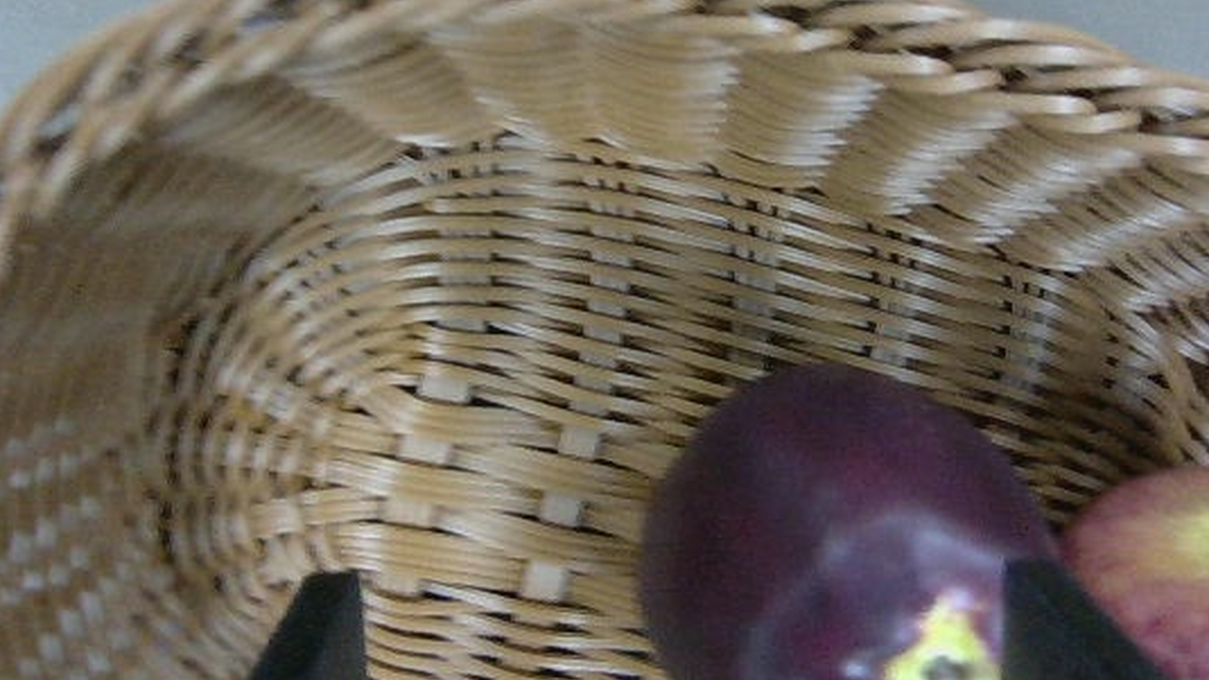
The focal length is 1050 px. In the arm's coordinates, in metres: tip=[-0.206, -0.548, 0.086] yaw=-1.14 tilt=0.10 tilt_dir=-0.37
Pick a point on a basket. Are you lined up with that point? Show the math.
Basket: pixel (371, 258)
Going straight down, the gripper lands at: (644, 503)
Offset right in the picture ≈ -0.054 m
Offset up in the picture ≈ 0.047 m
Picture right, in the arm's axes = (cos(yaw), sin(yaw)) = (cos(-1.14), sin(-1.14)) = (0.418, -0.909)
Picture up, in the arm's axes = (-sin(yaw), cos(yaw)) = (0.909, 0.418)
Move = offset right · picture right + offset up · picture up = -0.054 · (0.418, -0.909) + 0.047 · (0.909, 0.418) = (0.020, 0.069) m
Goal = tip + move = (-0.206, -0.548) + (0.020, 0.069) = (-0.186, -0.479) m
Distance to move = √(0.020² + 0.069²) = 0.072 m
Lined up (within 0.02 m)? 0.072 ≥ 0.02, so no
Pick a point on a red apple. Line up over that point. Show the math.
Red apple: pixel (837, 522)
Going straight down, the gripper lands at: (644, 503)
Offset right in the picture ≈ 0.028 m
Offset up in the picture ≈ 0.006 m
Picture right, in the arm's axes = (cos(yaw), sin(yaw)) = (cos(-1.14), sin(-1.14)) = (0.418, -0.909)
Picture up, in the arm's axes = (-sin(yaw), cos(yaw)) = (0.909, 0.418)
Move = offset right · picture right + offset up · picture up = 0.028 · (0.418, -0.909) + 0.006 · (0.909, 0.418) = (0.017, -0.023) m
Goal = tip + move = (-0.206, -0.548) + (0.017, -0.023) = (-0.189, -0.571) m
Distance to move = √(0.017² + (-0.023)²) = 0.029 m
Already lined up (within 0.02 m)? 0.029 ≥ 0.02, so no
